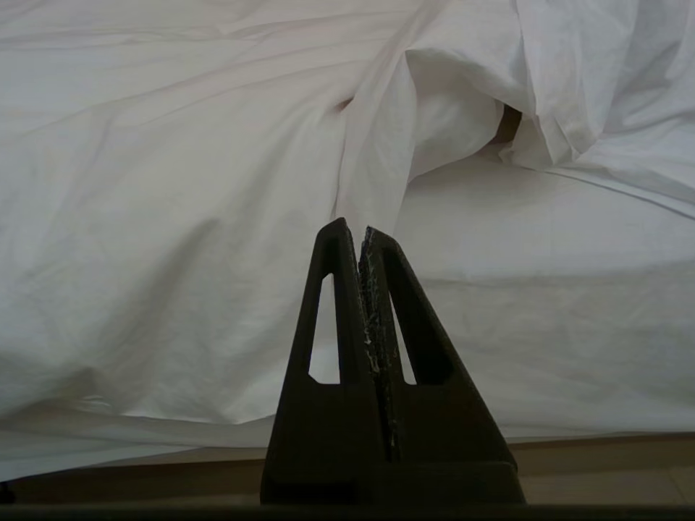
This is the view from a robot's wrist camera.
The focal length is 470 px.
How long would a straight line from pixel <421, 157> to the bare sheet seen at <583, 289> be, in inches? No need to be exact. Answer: Approximately 6 inches
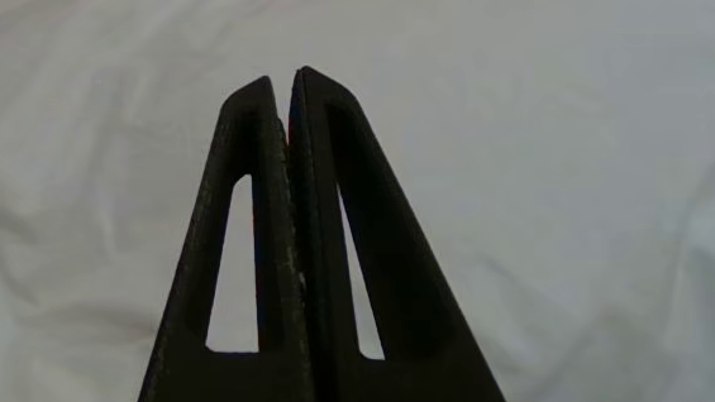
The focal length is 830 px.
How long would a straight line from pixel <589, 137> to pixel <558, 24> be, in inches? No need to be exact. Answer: Approximately 2 inches
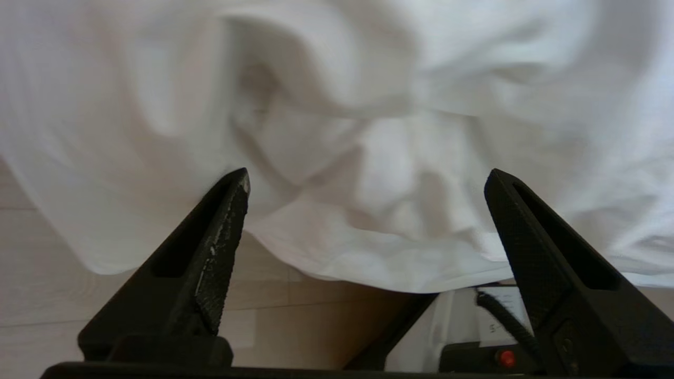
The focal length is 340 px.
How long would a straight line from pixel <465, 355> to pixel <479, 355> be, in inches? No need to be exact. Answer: Approximately 1 inch
